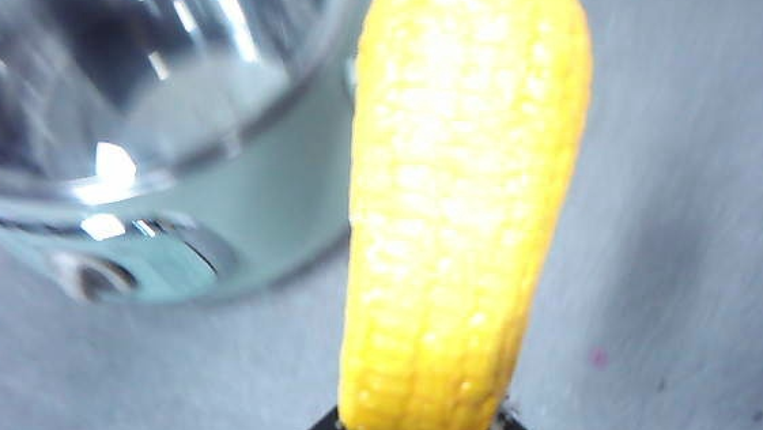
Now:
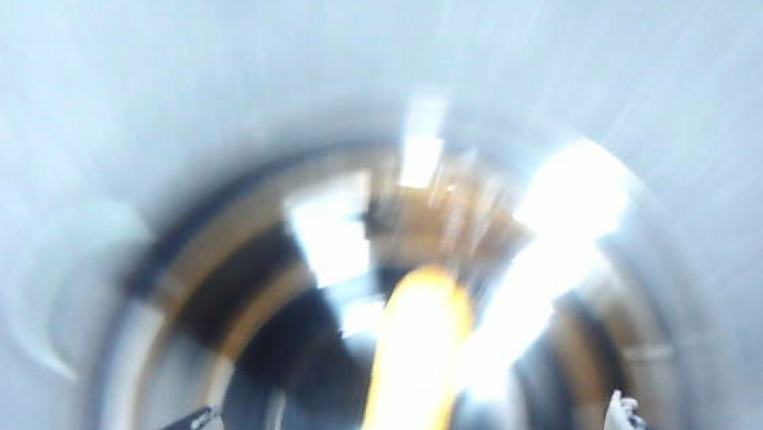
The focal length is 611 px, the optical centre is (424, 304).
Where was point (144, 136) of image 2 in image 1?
out of view
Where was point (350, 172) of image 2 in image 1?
out of view
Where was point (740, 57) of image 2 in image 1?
out of view
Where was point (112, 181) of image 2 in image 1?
out of view
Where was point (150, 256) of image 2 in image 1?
out of view
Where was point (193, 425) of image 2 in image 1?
on the gripper
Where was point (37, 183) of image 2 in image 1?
out of view
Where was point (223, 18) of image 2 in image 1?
out of view
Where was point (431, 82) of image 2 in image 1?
out of view
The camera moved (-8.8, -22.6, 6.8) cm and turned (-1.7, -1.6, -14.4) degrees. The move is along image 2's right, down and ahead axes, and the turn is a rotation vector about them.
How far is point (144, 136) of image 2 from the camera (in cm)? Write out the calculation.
In image 1: out of view, so can't triangulate
Depth by eye: about 39.2 cm
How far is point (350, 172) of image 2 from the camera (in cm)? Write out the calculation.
In image 1: out of view, so can't triangulate
Depth by eye: about 28.9 cm
